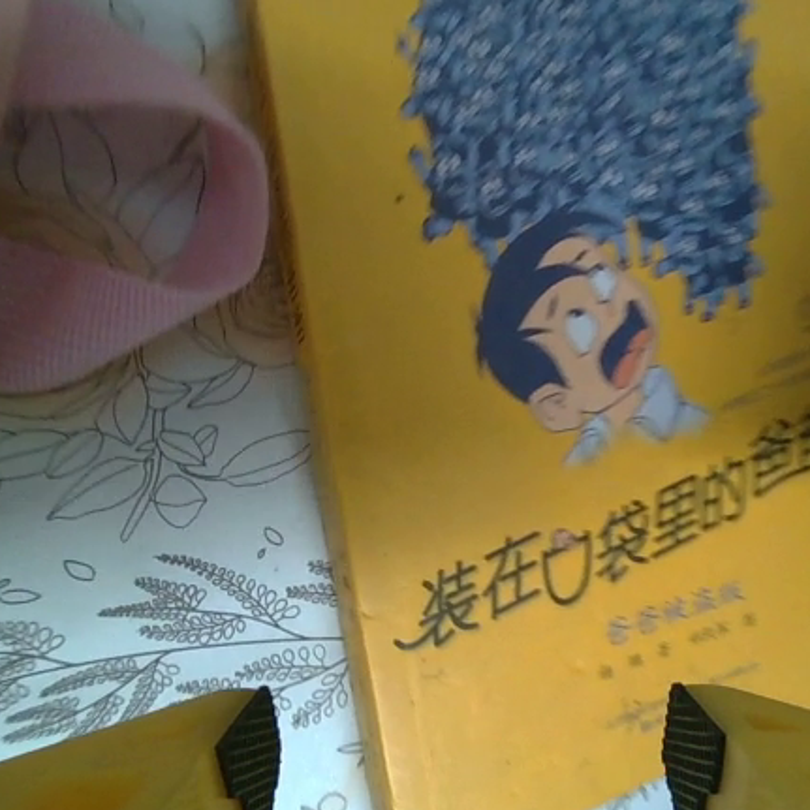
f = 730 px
To aim at the pink backpack strap at [235, 211], where should the TCP go, across and up or down in centimetres?
left by 4.1 cm, up by 5.4 cm

Is the fingertip distance to the book at [585, 470] shorter than 10 cm?
yes

How deep is the pink backpack strap at [235, 211] relative to the fingertips, in the gripper's pointing direction in centimetres?
6.2 cm

